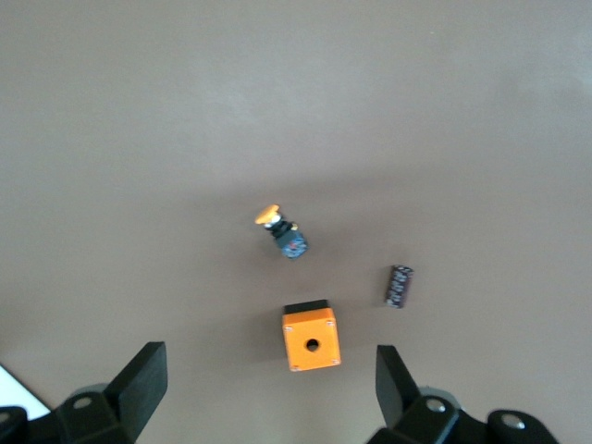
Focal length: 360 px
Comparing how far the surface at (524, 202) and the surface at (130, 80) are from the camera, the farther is the surface at (524, 202).
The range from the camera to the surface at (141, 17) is 18.1 inches.
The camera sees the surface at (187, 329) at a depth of 22.3 inches.
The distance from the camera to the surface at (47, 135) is 19.2 inches.
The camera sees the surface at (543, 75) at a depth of 20.0 inches.
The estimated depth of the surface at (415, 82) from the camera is 19.7 inches.
